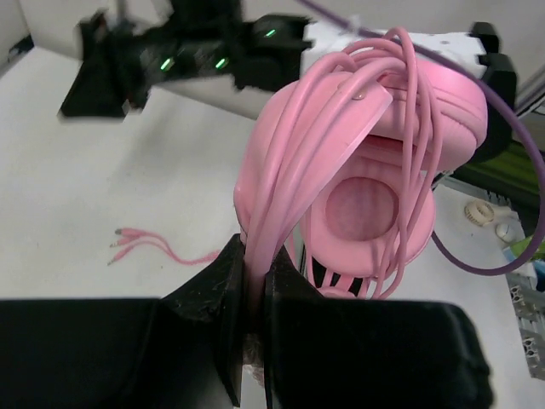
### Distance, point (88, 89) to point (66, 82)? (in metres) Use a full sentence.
The actual distance between point (88, 89) and point (66, 82) is close to 0.478 metres.

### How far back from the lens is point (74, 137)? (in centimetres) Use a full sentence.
Point (74, 137) appears at a camera distance of 66.8 centimetres.

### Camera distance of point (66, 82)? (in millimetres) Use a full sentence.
From where the picture was taken, point (66, 82) is about 737 millimetres away.

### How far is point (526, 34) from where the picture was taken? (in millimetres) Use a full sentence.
Relative to the camera, point (526, 34) sits at a depth of 578 millimetres.

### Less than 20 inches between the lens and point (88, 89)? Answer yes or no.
Yes

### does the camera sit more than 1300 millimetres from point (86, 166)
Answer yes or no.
No

